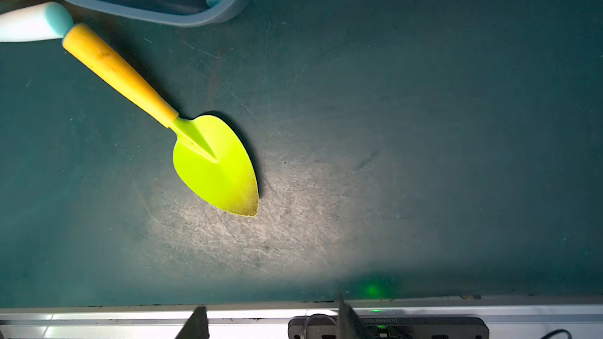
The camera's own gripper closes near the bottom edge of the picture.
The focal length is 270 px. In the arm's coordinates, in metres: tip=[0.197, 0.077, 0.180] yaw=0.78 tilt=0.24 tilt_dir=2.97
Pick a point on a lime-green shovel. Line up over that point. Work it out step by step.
Lime-green shovel: pixel (214, 167)
Where the gripper would land: (298, 178)
Gap right in the image ≈ -0.082 m
Gap up in the image ≈ 0.008 m
Image right, in the arm's axes = (cos(yaw), sin(yaw)) = (cos(0.78), sin(0.78)) = (0.711, 0.703)
Image up, in the arm's axes = (-sin(yaw), cos(yaw)) = (-0.703, 0.711)
Move = gap right · image right + gap up · image up = -0.082 · (0.711, 0.703) + 0.008 · (-0.703, 0.711) = (-0.064, -0.052) m
New position = tip + move = (0.197, 0.077) + (-0.064, -0.052) = (0.133, 0.025) m
Distance to move = √((-0.064)² + (-0.052)²) = 0.082 m
Already lined up (within 0.02 m)? 0.082 ≥ 0.02, so no
